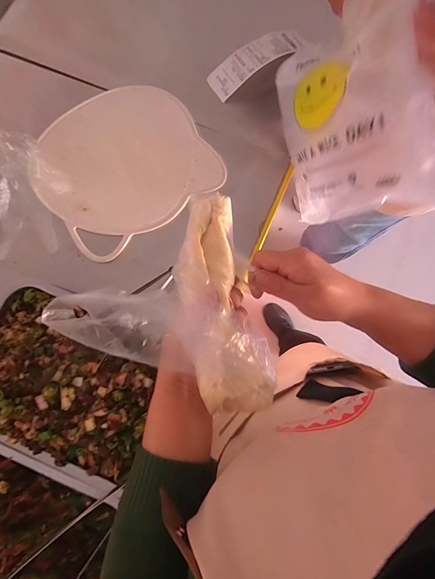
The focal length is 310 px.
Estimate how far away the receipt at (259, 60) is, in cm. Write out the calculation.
Edge pixels: (219, 100), (296, 32)
Actual size ≈ 18.2 cm
Size in the image = √((296 − 219)² + (100 − 32)²) = 103 px
Depth = focal length × actual size ÷ size in the image = 310 × 18.2 ÷ 103 = 54.8 cm
